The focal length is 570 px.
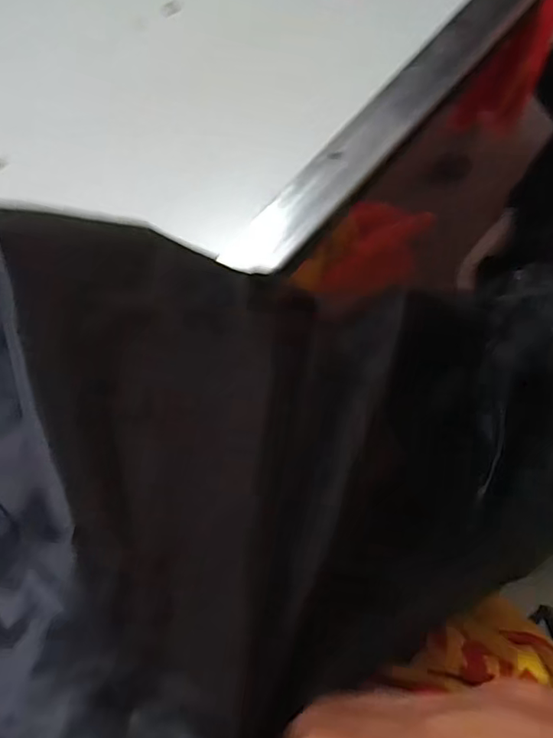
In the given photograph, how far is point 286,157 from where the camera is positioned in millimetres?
655

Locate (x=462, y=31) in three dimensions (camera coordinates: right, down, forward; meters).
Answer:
(0.188, -0.342, 0.543)

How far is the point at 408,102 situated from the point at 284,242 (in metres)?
0.187

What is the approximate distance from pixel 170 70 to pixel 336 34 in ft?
0.627

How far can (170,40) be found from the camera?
0.615 m

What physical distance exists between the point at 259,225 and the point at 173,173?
18.1cm

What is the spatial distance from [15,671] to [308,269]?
126.4 centimetres

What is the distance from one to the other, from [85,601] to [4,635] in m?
0.023

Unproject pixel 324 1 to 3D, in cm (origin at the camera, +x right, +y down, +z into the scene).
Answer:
(5.4, -41.7, 61.6)

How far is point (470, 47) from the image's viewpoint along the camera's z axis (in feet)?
1.761

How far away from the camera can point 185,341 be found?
0.254m

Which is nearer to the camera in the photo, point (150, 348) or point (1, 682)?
point (1, 682)

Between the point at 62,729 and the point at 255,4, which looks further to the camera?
the point at 255,4

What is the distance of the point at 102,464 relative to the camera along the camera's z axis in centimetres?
18.5

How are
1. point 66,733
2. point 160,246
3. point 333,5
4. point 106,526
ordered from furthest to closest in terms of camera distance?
1. point 333,5
2. point 160,246
3. point 106,526
4. point 66,733

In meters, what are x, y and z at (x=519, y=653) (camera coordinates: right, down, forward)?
(0.171, 0.199, 0.400)

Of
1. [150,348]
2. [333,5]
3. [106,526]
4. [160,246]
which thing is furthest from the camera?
[333,5]

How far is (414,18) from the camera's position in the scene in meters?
0.607

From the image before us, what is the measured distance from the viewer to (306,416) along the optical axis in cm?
27.9

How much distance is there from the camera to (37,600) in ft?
0.538

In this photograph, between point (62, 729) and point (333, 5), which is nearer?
point (62, 729)

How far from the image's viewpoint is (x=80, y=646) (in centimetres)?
15.8

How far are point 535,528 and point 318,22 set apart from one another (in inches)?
22.53
